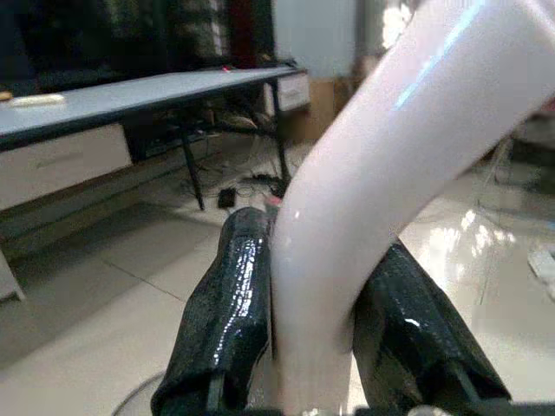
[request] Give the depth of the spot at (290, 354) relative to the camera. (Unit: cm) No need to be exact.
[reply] 7 cm, roughly.
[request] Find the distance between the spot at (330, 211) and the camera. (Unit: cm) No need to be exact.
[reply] 6 cm or so.
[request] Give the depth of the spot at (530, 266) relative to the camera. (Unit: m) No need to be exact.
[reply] Approximately 1.05 m.
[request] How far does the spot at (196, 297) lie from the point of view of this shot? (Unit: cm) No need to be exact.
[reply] It's roughly 6 cm from the lens.
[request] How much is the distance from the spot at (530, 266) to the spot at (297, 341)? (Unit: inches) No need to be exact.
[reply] approx 49 in
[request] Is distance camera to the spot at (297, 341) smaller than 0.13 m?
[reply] yes
